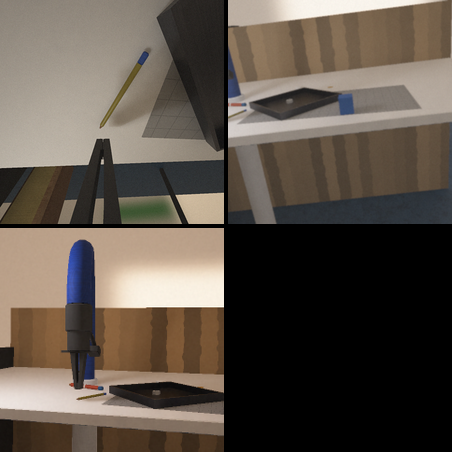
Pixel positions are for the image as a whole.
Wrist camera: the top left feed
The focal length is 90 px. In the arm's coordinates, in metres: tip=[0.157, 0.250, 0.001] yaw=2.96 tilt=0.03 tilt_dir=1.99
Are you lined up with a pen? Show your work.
Pen: at (125, 87)
Going straight down, the gripper lands at: (104, 127)
Gap right in the picture: about 0.029 m
Gap up in the picture: about 0.074 m
Picture right, in the arm's axes = (cos(yaw), sin(yaw)) = (cos(2.96), sin(2.96)) = (-0.984, 0.181)
Picture up, in the arm's axes = (-sin(yaw), cos(yaw)) = (-0.181, -0.984)
Move = gap right * picture right + gap up * picture up = 0.029 * (-0.984, 0.181) + 0.074 * (-0.181, -0.984) = (-0.042, -0.068) m
Goal = tip + move = (0.157, 0.250) + (-0.042, -0.068) = (0.115, 0.182) m
Distance to move = sqrt((-0.042)^2 + (-0.068)^2) = 0.080 m
Lined up (within 0.02 m)? 0.080 >= 0.02, so no
